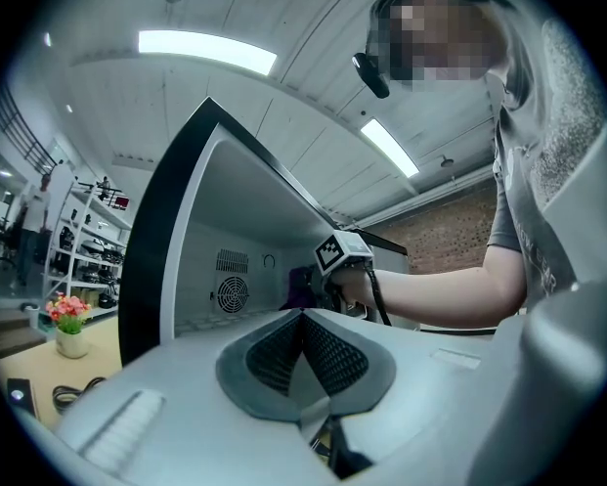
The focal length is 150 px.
What is the distance between the camera and the spot at <325, 110>? Answer in a sentence. The camera is separated from the spot at <325, 110> by 4.1ft.
From the camera, how far is the spot at <397, 193>? Answer in a sentence. From the viewpoint of this photo, the spot at <397, 193> is 8.9ft away.
Say which is more distant from the camera: the spot at <208, 287> or the spot at <429, 197>. Answer in a sentence. In this photo, of the spot at <208, 287> and the spot at <429, 197>, the more distant one is the spot at <429, 197>.
Is the spot at <233, 224> or is the spot at <384, 183> the farther one from the camera? Answer in a sentence. For the spot at <233, 224> versus the spot at <384, 183>, the deeper object is the spot at <384, 183>.
Camera distance of the spot at <374, 165>? Answer in a sentence. Relative to the camera, the spot at <374, 165> sits at a depth of 6.8ft.
Estimate how far the spot at <208, 287> lies from the spot at <233, 224> in the physical scene. Answer in a sentence. The 3D distance between the spot at <233, 224> and the spot at <208, 287> comes to 0.5ft.
How far does the spot at <429, 197> sit from the spot at <397, 193>? Answer in a sentence. As the crow flies, the spot at <397, 193> to the spot at <429, 197> is 2.2ft.
